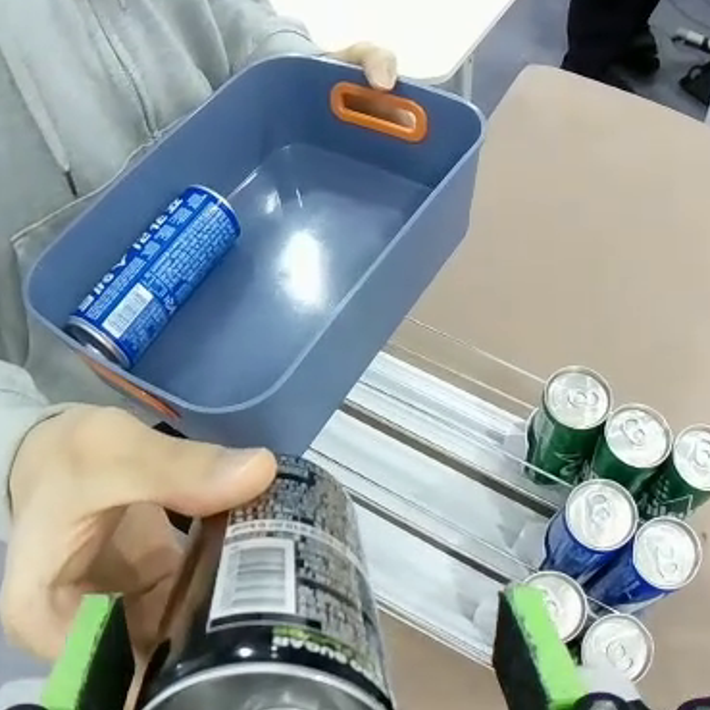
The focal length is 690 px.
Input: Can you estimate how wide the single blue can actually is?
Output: Around 5.2 centimetres
